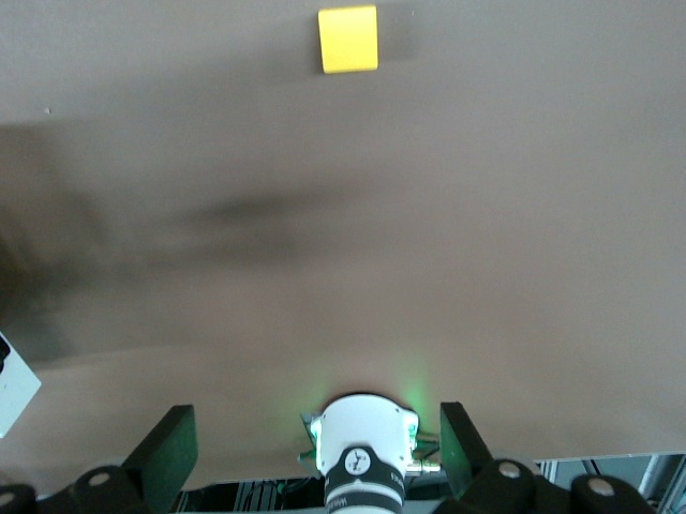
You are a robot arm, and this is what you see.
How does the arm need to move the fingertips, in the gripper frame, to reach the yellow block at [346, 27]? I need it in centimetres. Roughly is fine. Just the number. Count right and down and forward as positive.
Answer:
+1, -24, +23
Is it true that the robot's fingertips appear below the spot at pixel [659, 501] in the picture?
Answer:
no
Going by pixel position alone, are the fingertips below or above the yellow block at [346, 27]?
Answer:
below
